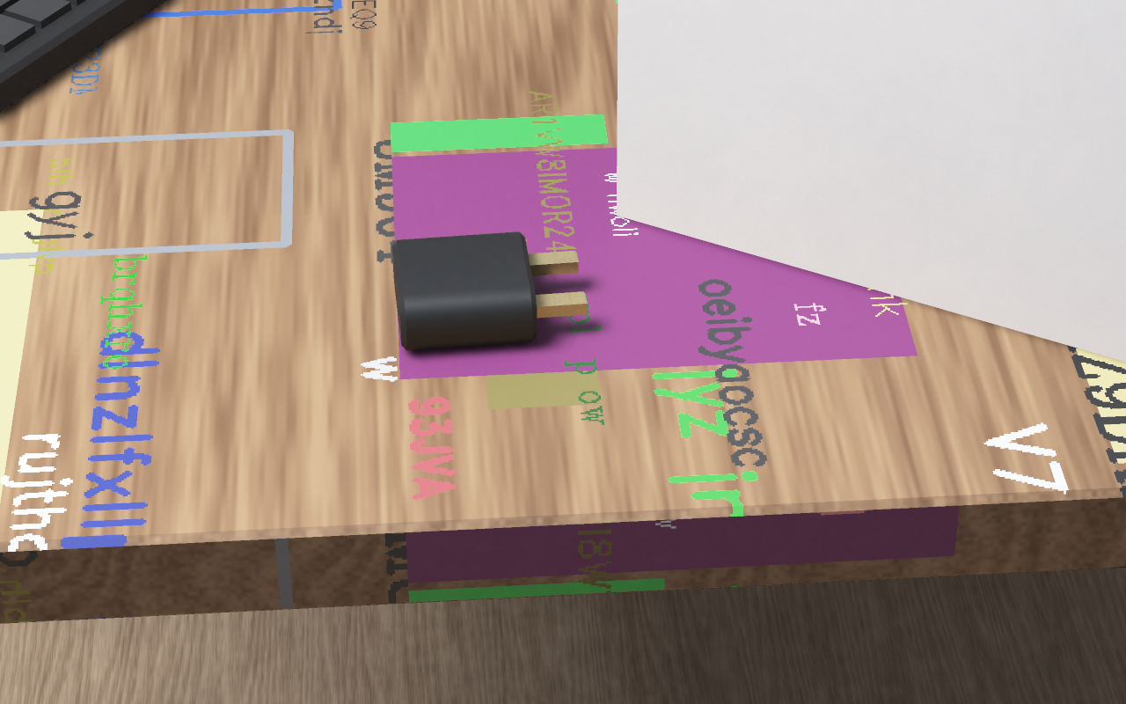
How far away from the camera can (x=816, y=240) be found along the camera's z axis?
852mm

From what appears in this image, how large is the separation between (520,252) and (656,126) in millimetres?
61

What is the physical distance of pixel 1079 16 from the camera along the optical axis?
0.77 metres

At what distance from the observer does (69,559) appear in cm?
76.0

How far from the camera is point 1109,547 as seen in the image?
78.4 cm

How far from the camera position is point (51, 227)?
34.76 inches

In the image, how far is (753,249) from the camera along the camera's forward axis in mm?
866

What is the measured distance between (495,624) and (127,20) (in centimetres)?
90.1

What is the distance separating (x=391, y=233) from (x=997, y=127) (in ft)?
0.65

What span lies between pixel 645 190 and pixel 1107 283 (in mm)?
150

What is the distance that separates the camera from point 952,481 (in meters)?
0.78

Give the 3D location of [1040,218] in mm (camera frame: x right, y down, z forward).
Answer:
(138, -39, 808)

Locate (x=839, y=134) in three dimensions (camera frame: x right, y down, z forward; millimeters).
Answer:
(82, -64, 827)

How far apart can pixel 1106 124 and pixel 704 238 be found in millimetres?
145

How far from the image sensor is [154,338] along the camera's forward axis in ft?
2.74

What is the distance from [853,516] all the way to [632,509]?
2.41 inches

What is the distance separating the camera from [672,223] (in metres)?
0.88

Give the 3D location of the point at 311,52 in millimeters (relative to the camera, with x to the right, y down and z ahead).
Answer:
(-87, -104, 971)

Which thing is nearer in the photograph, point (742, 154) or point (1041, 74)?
point (1041, 74)
